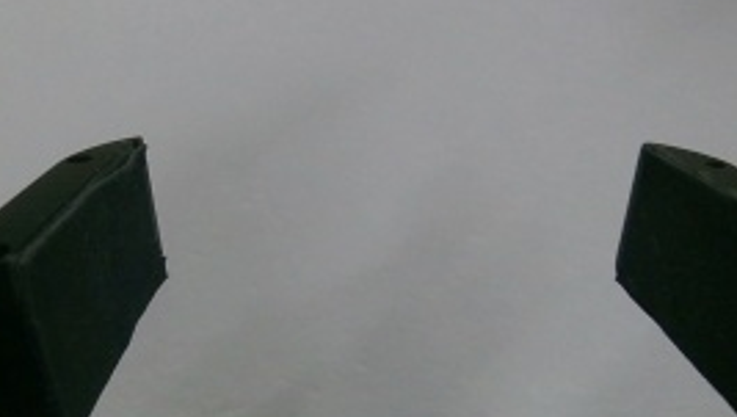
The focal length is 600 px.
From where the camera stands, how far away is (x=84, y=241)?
0.257 ft

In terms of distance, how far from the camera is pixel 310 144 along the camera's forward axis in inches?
7.74

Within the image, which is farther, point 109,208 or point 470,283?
point 470,283

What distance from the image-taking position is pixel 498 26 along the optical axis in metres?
0.227

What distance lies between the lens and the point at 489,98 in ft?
0.686

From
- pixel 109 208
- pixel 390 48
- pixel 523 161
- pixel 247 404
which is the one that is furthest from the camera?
pixel 390 48

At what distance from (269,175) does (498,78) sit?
0.088 m

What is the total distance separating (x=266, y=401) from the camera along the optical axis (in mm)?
154

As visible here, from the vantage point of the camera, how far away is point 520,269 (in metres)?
0.176

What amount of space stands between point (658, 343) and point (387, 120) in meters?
0.107

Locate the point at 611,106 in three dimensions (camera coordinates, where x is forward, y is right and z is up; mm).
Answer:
(208, 83, 35)

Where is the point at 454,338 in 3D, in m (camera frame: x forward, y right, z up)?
(0.165, 0.024, -0.036)

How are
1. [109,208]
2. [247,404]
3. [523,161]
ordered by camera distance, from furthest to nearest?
1. [523,161]
2. [247,404]
3. [109,208]

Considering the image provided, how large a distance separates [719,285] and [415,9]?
17.3 cm

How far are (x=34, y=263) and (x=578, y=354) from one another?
0.140m

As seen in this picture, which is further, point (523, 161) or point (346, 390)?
point (523, 161)

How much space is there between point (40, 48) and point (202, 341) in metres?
0.130

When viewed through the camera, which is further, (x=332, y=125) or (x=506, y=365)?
(x=332, y=125)

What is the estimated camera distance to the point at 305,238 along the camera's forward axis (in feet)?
0.587

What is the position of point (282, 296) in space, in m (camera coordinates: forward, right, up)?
(0.169, -0.024, -0.025)

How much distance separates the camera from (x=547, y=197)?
0.620 ft

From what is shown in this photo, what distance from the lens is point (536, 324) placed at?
16.8 cm

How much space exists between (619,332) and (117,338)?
0.135m
